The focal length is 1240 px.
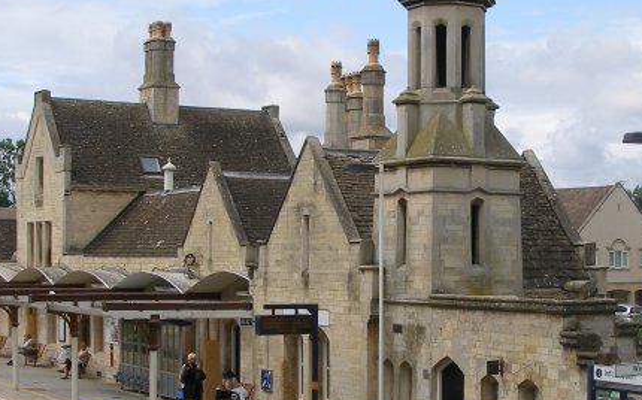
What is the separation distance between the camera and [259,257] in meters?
28.0

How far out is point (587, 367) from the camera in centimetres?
1847

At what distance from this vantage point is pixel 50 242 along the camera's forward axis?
47548 mm

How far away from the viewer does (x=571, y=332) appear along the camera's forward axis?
18.8 m

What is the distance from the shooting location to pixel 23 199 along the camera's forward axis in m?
50.1

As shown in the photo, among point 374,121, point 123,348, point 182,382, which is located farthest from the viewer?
point 374,121

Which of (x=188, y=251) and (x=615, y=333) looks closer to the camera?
(x=615, y=333)

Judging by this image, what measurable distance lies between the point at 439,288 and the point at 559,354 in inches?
153

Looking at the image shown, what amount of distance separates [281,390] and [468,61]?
8.17 m

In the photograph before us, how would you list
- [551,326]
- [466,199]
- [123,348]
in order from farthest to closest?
[123,348]
[466,199]
[551,326]

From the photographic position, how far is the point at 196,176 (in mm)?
47635

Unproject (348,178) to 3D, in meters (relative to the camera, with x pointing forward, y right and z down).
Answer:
(25.85, 0.58, -0.45)

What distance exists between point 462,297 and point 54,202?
27.8 m

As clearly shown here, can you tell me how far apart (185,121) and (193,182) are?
3.74 m

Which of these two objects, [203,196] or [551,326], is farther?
[203,196]

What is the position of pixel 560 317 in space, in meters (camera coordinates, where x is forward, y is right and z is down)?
(19.03, 3.71, 1.81)

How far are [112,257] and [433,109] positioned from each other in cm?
2009

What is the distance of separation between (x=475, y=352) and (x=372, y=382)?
3.46 meters

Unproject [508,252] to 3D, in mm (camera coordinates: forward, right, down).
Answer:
(23397, 3554, 1004)

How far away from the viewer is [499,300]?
20683 millimetres

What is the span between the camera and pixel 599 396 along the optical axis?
59.0 ft

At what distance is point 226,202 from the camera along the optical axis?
3317 centimetres

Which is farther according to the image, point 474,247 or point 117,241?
point 117,241
